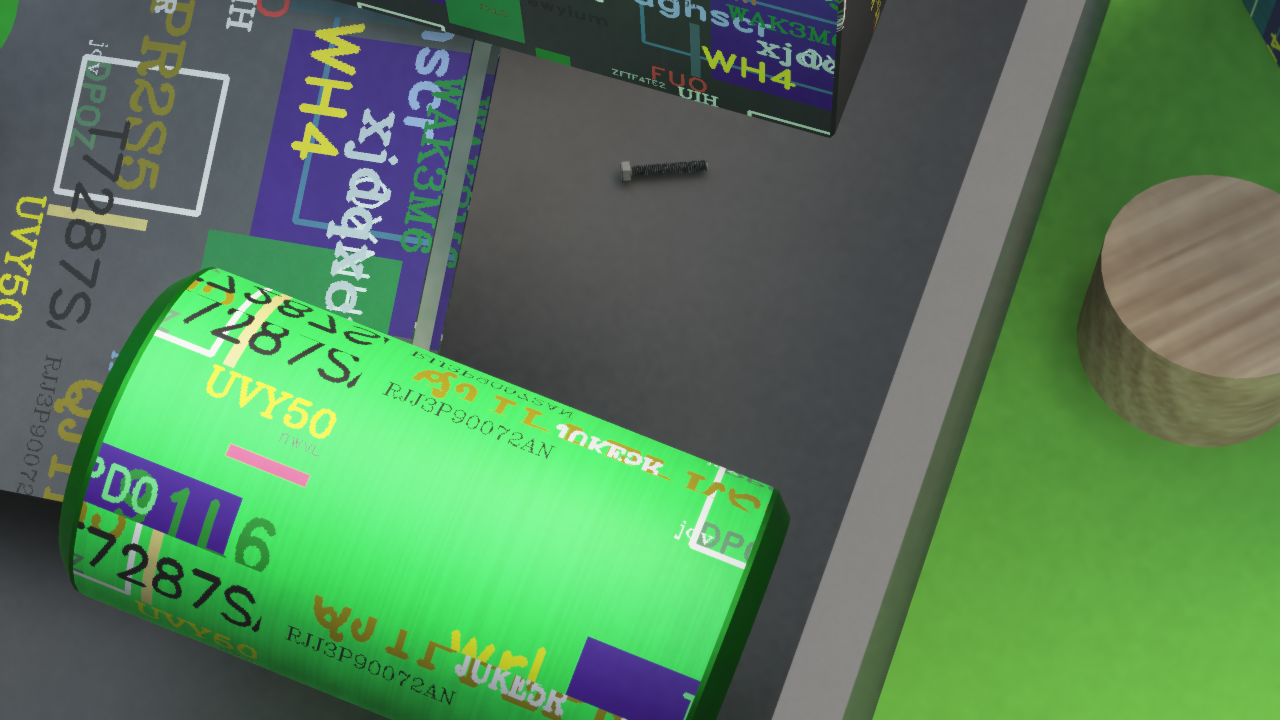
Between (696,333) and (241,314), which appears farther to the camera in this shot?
(696,333)

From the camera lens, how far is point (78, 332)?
487 millimetres

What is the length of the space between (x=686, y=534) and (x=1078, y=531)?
15.4 cm

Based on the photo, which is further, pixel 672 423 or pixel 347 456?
pixel 672 423

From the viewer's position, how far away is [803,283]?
560mm

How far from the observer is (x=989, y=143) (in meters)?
0.375

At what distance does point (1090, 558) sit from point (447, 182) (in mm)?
170

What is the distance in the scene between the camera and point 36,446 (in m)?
0.486

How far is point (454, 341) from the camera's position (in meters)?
0.550

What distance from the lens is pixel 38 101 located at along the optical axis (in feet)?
1.629

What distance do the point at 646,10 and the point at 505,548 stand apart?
10.8cm

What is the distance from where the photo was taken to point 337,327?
42.6 centimetres

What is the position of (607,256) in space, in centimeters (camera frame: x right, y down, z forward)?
(-0.8, -2.5, 56.3)

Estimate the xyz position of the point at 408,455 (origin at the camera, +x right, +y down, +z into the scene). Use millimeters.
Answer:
(-40, 17, 406)

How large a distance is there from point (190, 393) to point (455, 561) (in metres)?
0.055

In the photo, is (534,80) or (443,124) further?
(534,80)

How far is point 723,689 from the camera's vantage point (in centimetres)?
40.1
